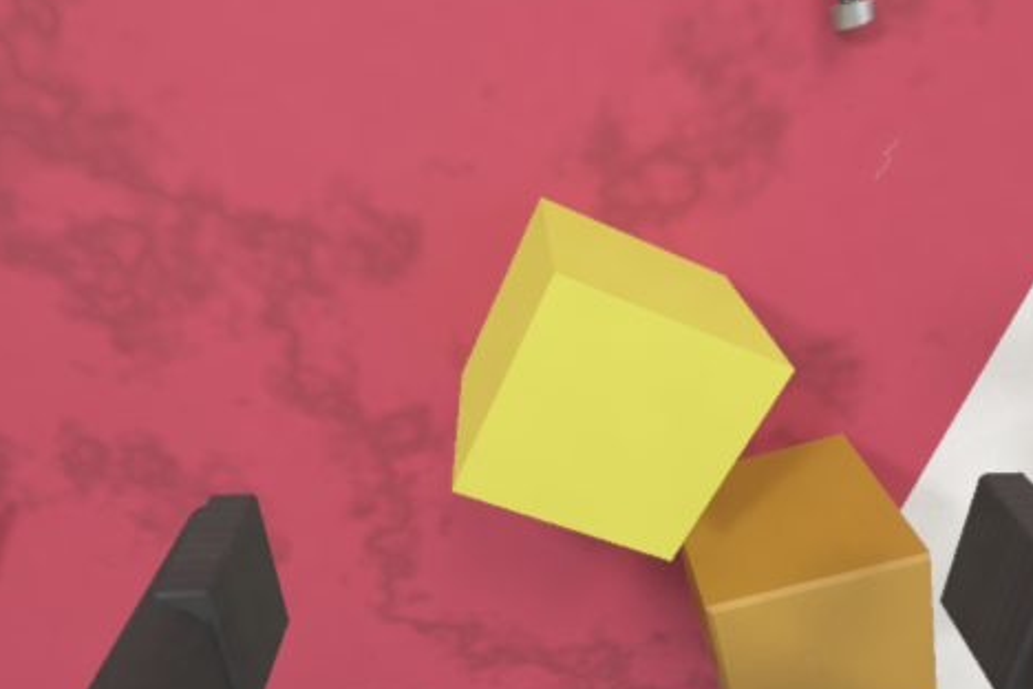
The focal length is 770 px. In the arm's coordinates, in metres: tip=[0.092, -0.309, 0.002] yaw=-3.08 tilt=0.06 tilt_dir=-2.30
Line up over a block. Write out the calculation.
Block: at (610, 385)
Where the gripper would land: (600, 460)
Gap right in the image ≈ 0.001 m
Gap up in the image ≈ 0.015 m
Image right, in the arm's axes = (cos(yaw), sin(yaw)) = (cos(-3.08), sin(-3.08)) = (-0.998, -0.062)
Image up, in the arm's axes = (-sin(yaw), cos(yaw)) = (0.062, -0.998)
Move = gap right × image right + gap up × image up = 0.001 × (-0.998, -0.062) + 0.015 × (0.062, -0.998) = (0.000, -0.015) m
Goal = tip + move = (0.092, -0.309) + (0.000, -0.015) = (0.092, -0.324) m
Length of the move = √(0.000² + (-0.015)²) = 0.015 m
Lined up before the move (within 0.02 m)? 0.015 < 0.02, so yes
